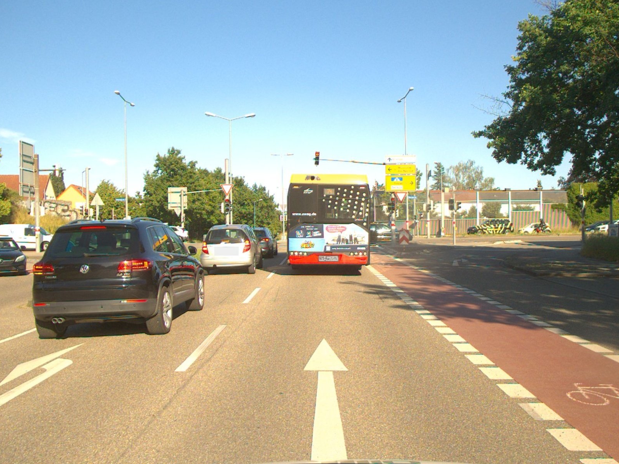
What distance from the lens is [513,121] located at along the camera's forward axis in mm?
23263

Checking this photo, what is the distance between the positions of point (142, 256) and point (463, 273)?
539 inches

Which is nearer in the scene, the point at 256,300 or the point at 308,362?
the point at 308,362

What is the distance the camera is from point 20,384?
21.5 ft

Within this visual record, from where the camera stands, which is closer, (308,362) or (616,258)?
(308,362)

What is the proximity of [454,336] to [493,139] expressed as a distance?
1694cm

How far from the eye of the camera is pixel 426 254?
32.6 meters

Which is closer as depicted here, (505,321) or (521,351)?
(521,351)

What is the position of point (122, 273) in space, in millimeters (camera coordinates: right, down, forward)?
(-2525, 534, 8571)

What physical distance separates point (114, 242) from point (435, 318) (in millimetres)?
5398

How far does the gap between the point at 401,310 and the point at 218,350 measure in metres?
4.71

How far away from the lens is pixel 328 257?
62.4ft

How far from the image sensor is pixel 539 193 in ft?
245

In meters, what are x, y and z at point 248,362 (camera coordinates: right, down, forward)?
(-0.69, 1.42, 7.14)

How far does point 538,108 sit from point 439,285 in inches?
335

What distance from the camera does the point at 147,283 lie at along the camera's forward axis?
859 centimetres

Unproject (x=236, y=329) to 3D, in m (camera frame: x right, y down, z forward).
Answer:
(-1.11, 1.42, 9.59)

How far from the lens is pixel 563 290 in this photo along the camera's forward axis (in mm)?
15354

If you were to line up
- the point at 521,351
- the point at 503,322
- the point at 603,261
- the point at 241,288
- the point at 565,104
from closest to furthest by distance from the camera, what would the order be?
1. the point at 521,351
2. the point at 503,322
3. the point at 241,288
4. the point at 565,104
5. the point at 603,261

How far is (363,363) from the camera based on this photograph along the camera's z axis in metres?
7.16

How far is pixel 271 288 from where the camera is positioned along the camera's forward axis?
15.9 meters

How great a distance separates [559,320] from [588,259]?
1479 centimetres

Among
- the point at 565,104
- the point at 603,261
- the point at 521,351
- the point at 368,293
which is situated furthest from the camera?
the point at 603,261
